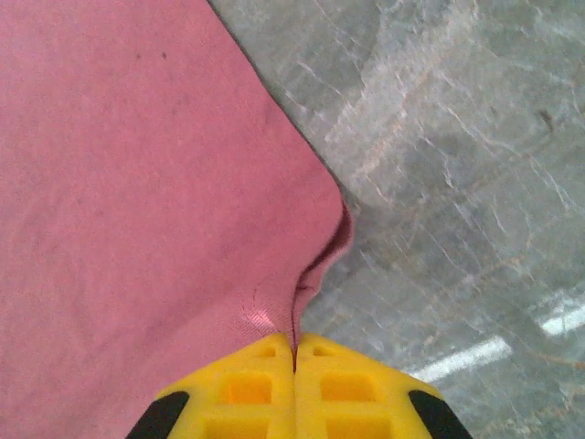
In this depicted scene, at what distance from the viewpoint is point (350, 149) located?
0.167m

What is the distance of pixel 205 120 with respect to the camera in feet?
0.623

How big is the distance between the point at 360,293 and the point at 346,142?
0.073 meters

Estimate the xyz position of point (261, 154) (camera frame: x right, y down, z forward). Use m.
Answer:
(-0.017, -0.032, 0.181)

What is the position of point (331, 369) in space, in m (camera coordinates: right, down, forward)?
(0.007, 0.030, 0.071)

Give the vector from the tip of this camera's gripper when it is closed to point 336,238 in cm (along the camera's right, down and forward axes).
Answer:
(1.9, -2.5, 8.1)

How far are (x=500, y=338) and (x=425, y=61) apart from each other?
12.4 centimetres

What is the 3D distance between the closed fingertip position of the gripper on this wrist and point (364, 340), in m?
0.094

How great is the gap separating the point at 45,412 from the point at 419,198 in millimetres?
318

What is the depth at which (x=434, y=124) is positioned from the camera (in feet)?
0.501

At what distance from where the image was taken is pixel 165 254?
0.213 metres

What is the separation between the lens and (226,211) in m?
0.193

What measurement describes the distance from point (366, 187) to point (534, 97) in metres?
0.075

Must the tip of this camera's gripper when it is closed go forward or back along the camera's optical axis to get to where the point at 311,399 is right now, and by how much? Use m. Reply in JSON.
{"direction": "back", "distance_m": 0.032}

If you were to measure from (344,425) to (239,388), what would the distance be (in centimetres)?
2.3

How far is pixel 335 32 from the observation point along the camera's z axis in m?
0.161

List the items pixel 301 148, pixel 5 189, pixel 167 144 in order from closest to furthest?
pixel 301 148
pixel 167 144
pixel 5 189

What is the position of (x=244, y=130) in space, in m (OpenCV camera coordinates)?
(-0.026, -0.044, 0.183)

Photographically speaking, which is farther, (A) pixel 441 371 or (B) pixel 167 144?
(B) pixel 167 144

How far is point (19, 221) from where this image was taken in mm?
256

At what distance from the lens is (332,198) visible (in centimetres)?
17.2

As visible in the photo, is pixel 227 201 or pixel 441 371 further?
pixel 227 201

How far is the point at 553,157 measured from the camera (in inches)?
5.50

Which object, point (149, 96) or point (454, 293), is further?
point (149, 96)

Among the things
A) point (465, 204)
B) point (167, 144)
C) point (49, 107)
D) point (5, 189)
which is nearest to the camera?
point (465, 204)

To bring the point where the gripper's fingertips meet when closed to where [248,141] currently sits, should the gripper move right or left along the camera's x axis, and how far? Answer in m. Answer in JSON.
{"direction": "left", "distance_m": 0.025}

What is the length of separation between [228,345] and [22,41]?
234 mm
